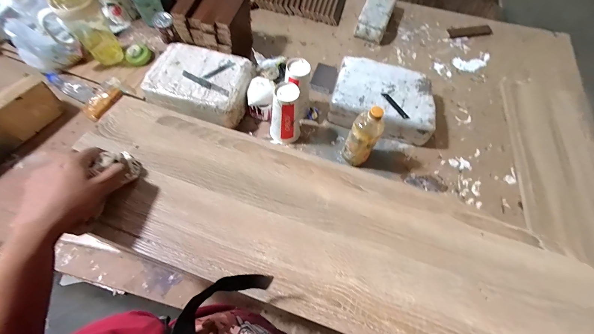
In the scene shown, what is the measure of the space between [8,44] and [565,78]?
186.5 cm

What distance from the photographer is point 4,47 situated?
90.9 cm

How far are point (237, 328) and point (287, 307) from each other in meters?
0.07

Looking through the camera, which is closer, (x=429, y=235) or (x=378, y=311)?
(x=378, y=311)

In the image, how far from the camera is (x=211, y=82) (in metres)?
0.77

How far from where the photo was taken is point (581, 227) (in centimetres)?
69.7

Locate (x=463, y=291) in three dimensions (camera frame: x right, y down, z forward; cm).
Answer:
(23.3, 17.5, 38.4)

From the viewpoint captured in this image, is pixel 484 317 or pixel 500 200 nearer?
pixel 484 317

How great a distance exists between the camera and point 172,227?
0.40m

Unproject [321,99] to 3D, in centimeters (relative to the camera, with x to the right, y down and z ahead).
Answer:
(8.3, -23.0, 92.5)

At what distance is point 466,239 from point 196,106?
2.303 feet

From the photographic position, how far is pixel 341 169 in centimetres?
47.8

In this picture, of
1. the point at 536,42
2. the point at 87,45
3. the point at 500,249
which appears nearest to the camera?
the point at 500,249

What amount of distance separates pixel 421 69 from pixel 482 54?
26.0cm

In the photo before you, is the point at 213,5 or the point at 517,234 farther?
the point at 213,5

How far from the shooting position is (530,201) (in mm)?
738

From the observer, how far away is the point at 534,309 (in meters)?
0.38

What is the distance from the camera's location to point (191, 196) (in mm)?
428

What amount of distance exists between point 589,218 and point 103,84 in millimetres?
1411

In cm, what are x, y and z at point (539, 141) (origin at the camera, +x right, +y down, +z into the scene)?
(74.0, -7.8, 83.4)

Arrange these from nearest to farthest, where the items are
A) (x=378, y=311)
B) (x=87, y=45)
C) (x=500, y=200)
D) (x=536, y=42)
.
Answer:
(x=378, y=311) < (x=500, y=200) < (x=87, y=45) < (x=536, y=42)

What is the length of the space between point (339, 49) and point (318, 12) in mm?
176

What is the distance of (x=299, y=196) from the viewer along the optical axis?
0.44m
